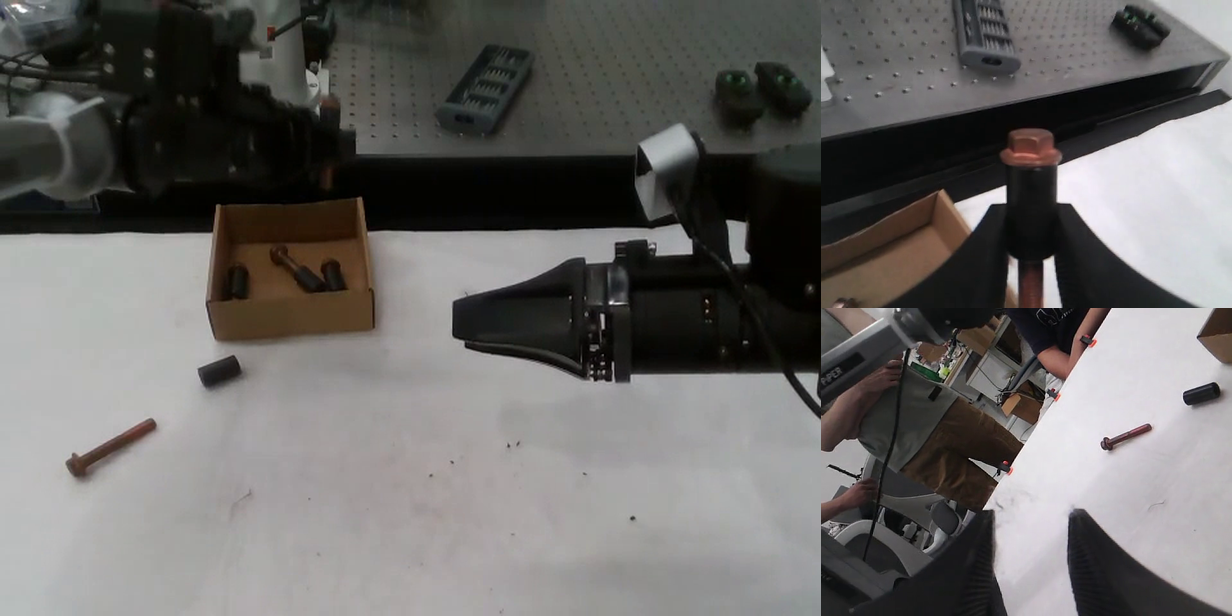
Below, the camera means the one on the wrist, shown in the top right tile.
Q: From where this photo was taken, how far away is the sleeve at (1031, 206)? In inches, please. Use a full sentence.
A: The camera sees the sleeve at (1031, 206) at a depth of 4.1 in.
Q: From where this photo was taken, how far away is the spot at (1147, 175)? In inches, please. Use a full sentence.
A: The camera sees the spot at (1147, 175) at a depth of 16.1 in.
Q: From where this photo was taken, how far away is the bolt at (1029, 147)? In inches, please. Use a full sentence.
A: The camera sees the bolt at (1029, 147) at a depth of 4.1 in.
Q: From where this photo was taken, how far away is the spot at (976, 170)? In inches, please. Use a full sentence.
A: The camera sees the spot at (976, 170) at a depth of 13.5 in.
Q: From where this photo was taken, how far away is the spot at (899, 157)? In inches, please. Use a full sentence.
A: The camera sees the spot at (899, 157) at a depth of 11.7 in.
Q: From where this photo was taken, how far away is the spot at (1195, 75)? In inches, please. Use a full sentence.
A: The camera sees the spot at (1195, 75) at a depth of 24.1 in.
